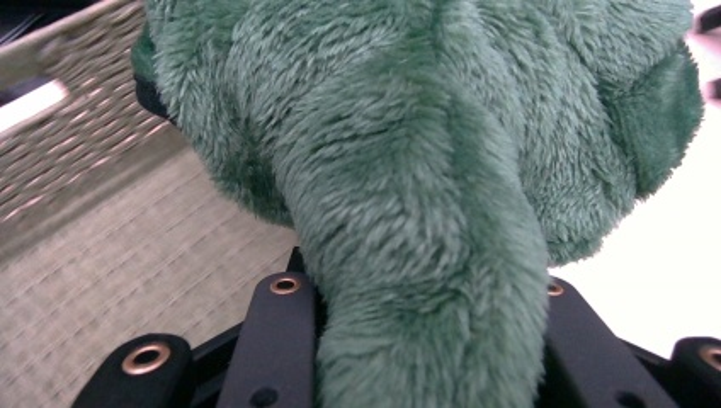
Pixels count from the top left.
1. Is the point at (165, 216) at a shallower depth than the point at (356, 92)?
no
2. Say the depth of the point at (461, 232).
6.3 cm
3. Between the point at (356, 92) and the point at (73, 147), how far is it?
30.9 cm
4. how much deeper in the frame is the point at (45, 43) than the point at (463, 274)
16.9 cm
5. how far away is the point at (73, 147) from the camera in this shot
28.5 cm
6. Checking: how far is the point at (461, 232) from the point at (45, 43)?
29.2 cm
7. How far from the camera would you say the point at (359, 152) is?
6.9 cm
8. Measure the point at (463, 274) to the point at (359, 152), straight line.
2.9 cm
